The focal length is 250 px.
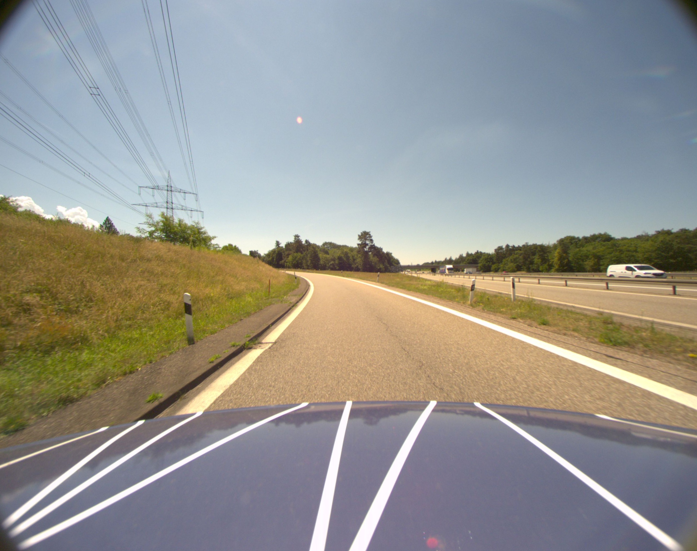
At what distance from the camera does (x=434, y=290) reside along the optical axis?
54.7ft

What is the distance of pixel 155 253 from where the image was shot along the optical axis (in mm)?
12910

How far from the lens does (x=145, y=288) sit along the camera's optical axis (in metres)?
8.62

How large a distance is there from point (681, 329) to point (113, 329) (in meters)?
13.6

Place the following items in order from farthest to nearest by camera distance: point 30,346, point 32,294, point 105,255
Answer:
point 105,255 → point 32,294 → point 30,346

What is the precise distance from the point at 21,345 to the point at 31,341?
22cm

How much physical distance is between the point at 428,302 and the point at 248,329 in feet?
25.1

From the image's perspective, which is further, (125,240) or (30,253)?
(125,240)

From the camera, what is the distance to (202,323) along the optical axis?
7.99m

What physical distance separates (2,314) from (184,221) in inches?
1014

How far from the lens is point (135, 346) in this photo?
18.4 ft

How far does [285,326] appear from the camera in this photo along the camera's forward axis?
795 centimetres

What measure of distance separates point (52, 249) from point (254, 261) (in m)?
25.6

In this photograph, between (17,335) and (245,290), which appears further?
(245,290)

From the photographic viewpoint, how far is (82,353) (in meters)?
4.72

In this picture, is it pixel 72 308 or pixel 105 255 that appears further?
pixel 105 255

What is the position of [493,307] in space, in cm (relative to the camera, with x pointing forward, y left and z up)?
(899, -525, -116)

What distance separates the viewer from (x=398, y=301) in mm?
12092

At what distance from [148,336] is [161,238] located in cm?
2723

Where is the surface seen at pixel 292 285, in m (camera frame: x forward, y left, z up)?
(23.09, 5.23, -0.95)

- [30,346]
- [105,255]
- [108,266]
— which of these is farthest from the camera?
[105,255]

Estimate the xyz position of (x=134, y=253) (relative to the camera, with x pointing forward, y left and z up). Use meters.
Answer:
(10.95, 9.36, 0.97)

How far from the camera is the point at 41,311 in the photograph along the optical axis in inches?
206
